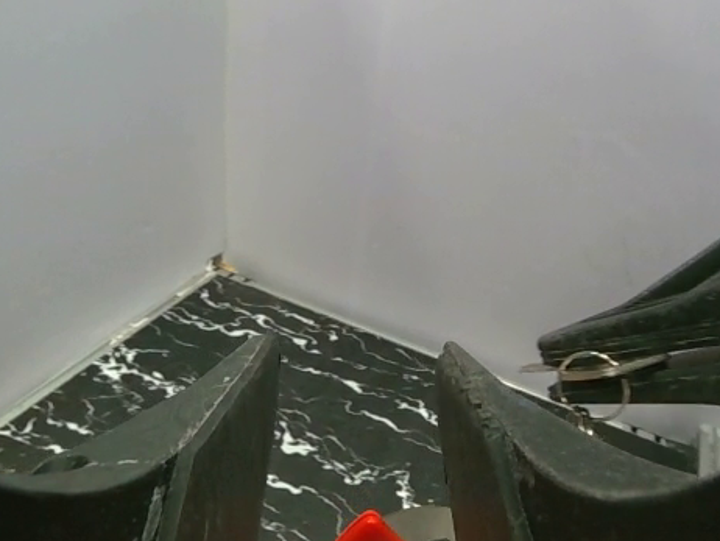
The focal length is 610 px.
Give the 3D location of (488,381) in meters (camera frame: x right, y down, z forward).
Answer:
(0.023, 0.020, 0.110)

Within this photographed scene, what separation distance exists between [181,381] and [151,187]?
0.262m

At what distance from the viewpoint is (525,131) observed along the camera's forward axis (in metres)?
0.699

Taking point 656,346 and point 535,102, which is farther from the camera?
point 535,102

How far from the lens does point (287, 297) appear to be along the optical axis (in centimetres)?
93.9

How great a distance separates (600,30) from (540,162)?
0.153 metres

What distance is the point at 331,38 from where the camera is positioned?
0.764 metres

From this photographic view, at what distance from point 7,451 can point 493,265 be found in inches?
23.64

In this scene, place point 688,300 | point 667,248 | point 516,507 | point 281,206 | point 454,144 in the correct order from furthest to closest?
point 281,206, point 454,144, point 667,248, point 688,300, point 516,507

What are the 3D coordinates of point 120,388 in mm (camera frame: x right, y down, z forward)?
(-288, 143, 733)

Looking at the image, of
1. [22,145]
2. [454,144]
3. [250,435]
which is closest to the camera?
[250,435]

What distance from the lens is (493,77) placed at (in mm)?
689

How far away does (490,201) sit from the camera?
75.8 centimetres

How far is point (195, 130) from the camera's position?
0.858m

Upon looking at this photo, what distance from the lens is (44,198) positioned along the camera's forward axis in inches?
26.60

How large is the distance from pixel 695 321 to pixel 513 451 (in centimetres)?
8.3

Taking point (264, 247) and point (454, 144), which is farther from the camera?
point (264, 247)

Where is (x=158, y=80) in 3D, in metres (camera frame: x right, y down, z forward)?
(-0.253, -0.238, 0.765)

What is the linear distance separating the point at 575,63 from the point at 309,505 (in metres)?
0.537

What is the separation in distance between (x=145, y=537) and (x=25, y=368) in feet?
2.454

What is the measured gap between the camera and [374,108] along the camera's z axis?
77.6 centimetres

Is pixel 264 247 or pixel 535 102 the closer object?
pixel 535 102

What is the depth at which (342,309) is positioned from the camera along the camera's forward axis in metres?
0.940
